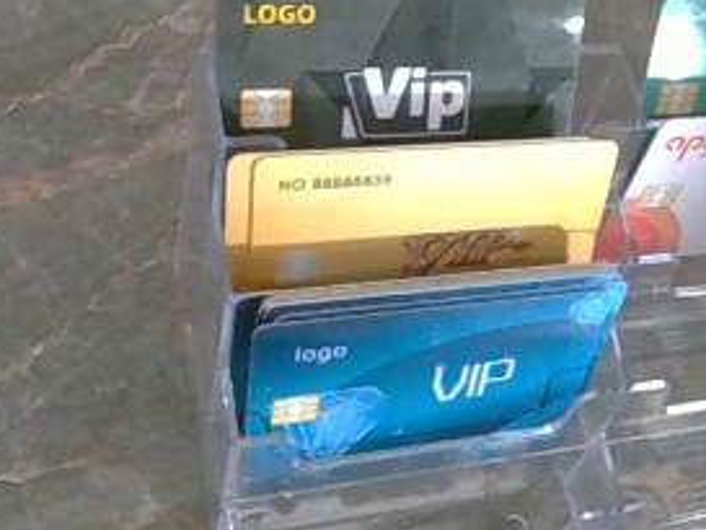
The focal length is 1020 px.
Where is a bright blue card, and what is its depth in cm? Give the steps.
Pixel: (415, 373)
Endpoints: (249, 400), (604, 345)
Apparent span = √((604 - 249)² + (400 - 345)²) = 359 px
Actual span ≈ 8.8 cm
Depth = focal length · actual span / apparent span = 1020 · 8.8 / 359 = 25.0 cm
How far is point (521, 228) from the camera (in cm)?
24.1
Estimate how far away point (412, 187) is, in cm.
22.4
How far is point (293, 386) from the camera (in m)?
0.226
